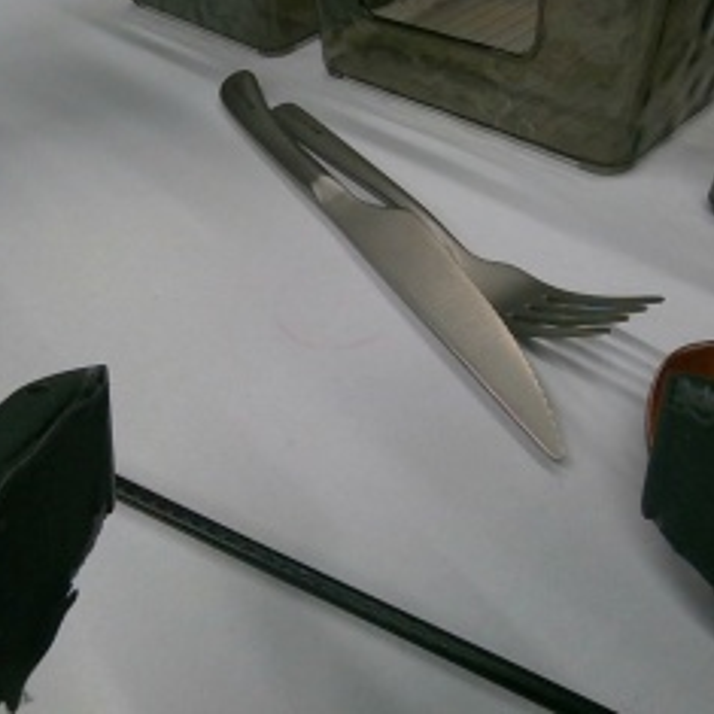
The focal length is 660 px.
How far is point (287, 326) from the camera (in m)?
0.193
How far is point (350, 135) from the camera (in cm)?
26.1
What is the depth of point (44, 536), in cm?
7.2
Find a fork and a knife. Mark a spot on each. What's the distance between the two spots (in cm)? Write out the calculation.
Fork: at (548, 311), depth ≈ 17.6 cm
Knife: at (390, 235), depth ≈ 20.7 cm
Gap across the image ≈ 4.6 cm
Depth gap = 20.7 − 17.6 = 3.1 cm
Total distance = √(gap across the image² + depth gap²) = √(4.6² + 3.1²) = 5.5 cm
